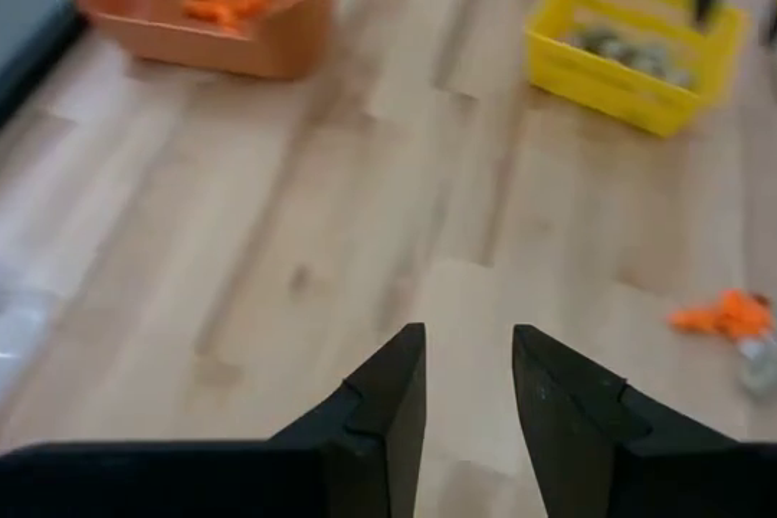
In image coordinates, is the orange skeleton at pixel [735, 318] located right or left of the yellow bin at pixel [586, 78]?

Right

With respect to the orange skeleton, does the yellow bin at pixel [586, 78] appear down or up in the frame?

Up

